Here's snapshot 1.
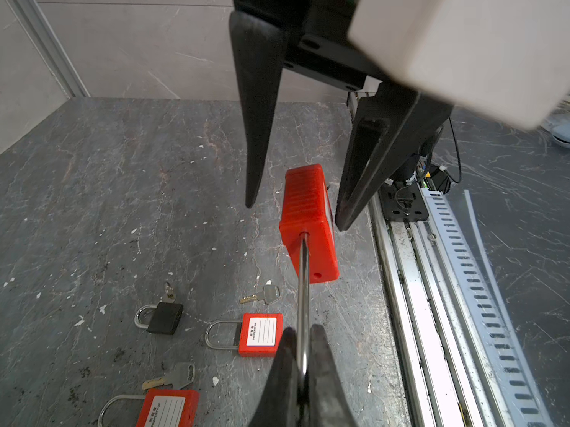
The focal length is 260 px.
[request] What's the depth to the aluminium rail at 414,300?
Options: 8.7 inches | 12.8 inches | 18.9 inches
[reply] 12.8 inches
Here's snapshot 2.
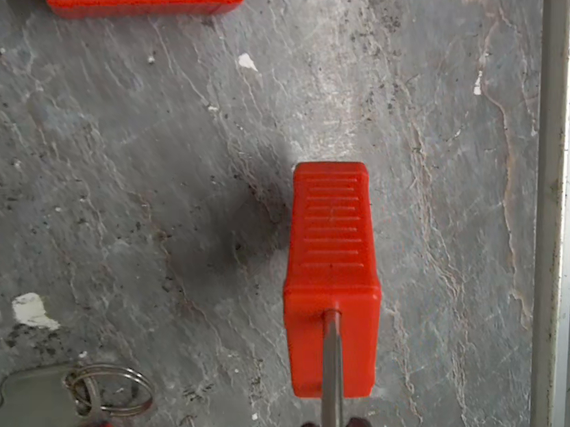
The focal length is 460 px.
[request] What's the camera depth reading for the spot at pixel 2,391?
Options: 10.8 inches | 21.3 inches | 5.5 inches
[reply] 5.5 inches
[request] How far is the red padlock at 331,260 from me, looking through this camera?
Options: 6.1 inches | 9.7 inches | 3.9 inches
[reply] 3.9 inches
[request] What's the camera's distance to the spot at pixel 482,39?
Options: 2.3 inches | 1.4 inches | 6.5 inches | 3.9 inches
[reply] 6.5 inches
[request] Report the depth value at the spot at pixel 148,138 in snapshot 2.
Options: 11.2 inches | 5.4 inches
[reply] 5.4 inches
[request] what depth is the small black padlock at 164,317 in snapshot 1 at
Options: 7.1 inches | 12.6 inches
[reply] 12.6 inches
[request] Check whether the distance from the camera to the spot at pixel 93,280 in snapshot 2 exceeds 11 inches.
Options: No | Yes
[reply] No
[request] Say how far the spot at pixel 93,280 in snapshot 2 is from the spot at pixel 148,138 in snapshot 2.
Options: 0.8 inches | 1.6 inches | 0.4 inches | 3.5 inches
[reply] 1.6 inches
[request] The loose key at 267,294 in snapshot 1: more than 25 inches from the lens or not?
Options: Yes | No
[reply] No
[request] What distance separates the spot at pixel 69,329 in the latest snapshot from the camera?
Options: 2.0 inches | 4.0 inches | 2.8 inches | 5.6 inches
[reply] 5.6 inches
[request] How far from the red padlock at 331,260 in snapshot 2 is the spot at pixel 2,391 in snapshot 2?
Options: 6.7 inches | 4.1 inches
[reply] 4.1 inches
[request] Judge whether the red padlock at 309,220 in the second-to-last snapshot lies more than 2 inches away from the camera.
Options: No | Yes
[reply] Yes
